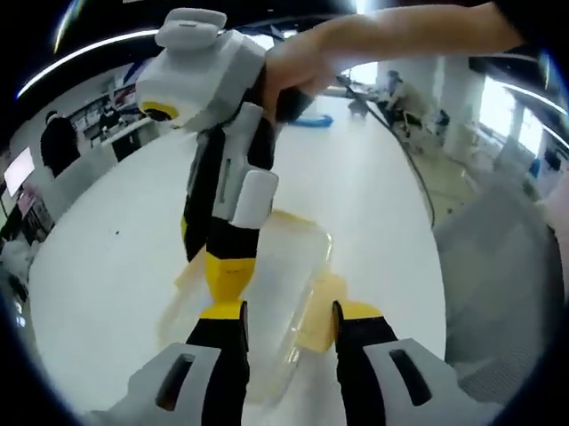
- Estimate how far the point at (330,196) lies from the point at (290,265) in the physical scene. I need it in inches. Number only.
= 6.3
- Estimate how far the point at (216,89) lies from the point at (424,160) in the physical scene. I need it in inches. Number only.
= 123.1
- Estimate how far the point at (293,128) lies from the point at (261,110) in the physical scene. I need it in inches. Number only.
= 24.8
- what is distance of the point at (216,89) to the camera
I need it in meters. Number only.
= 0.075
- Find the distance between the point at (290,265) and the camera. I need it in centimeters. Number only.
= 23.5
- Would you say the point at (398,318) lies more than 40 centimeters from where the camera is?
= no
